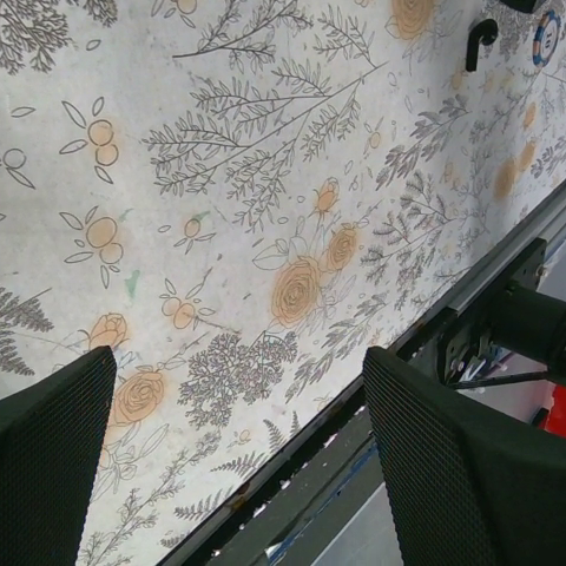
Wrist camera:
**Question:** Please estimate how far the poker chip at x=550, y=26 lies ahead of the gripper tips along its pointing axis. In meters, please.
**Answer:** 0.328 meters

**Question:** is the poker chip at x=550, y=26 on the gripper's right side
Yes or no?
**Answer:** yes

